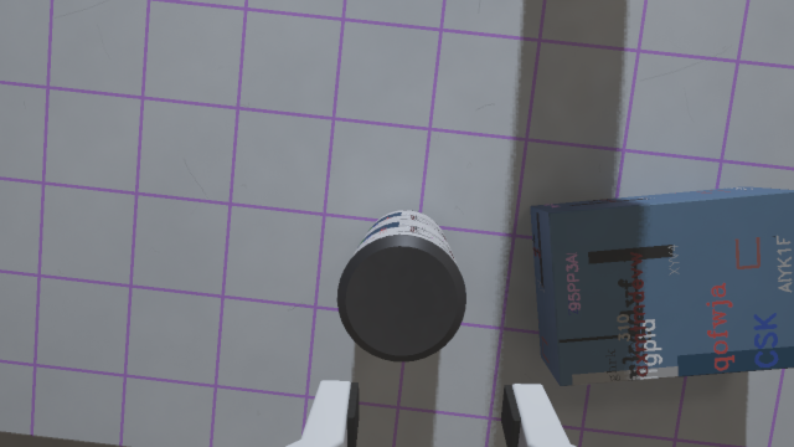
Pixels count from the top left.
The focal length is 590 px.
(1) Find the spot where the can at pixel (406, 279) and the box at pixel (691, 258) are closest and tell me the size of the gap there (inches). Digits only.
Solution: 2.1
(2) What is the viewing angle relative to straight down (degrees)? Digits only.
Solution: 6
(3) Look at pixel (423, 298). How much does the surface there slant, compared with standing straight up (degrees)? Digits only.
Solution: 90
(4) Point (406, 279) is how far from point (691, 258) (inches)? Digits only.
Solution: 6.8
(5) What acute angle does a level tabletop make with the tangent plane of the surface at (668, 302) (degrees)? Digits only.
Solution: 0
